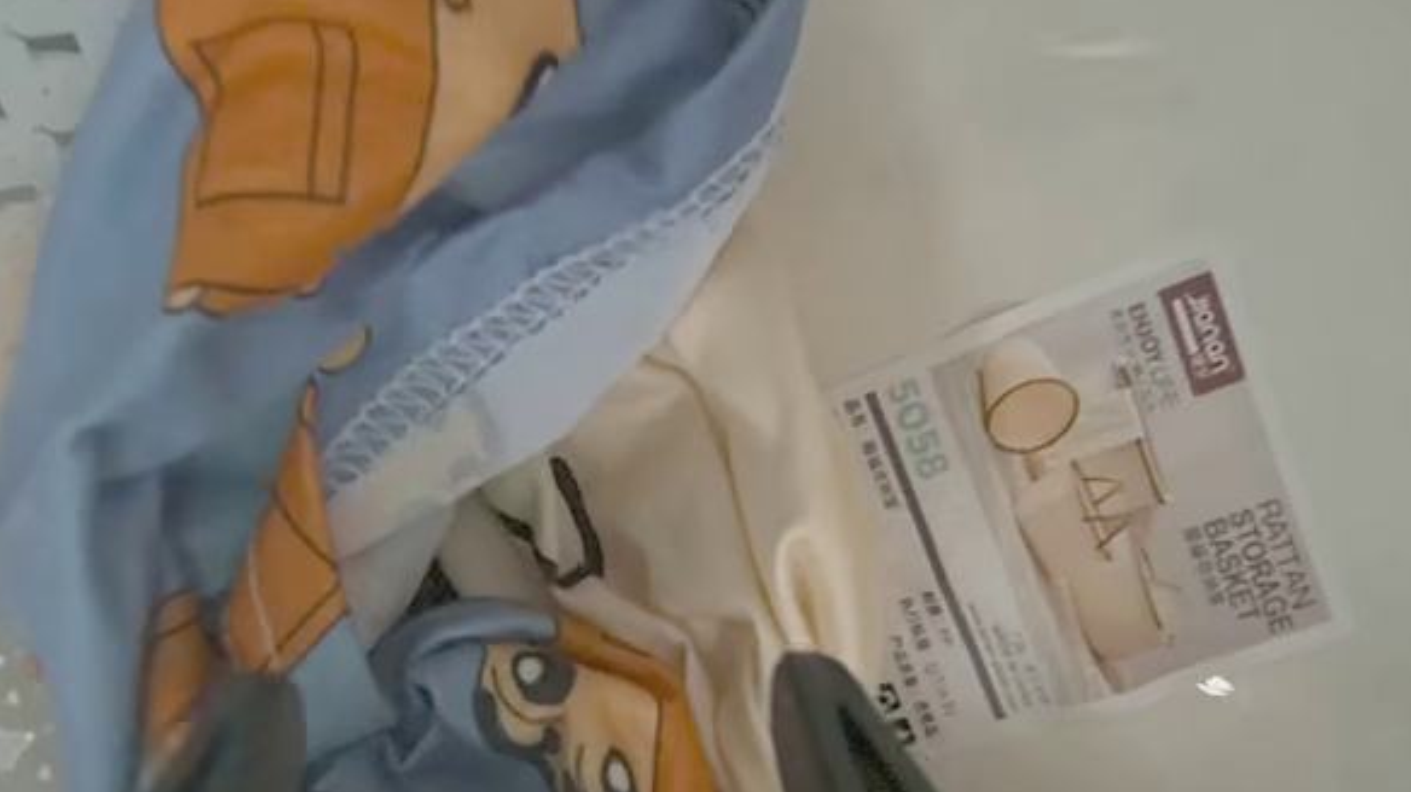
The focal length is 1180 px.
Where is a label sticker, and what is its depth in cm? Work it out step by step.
Location: (1066, 440)
Endpoints: (996, 318), (1126, 705)
Size in pixels = sqrt((1126 - 996)^2 + (705 - 318)^2) = 408 px
Physical size ≈ 5.3 cm
Depth = focal length * physical size / size in pixels = 1180 * 5.3 / 408 = 15.3 cm
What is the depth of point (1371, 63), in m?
0.131
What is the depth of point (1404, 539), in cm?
13.9
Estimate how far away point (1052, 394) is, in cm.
14.8
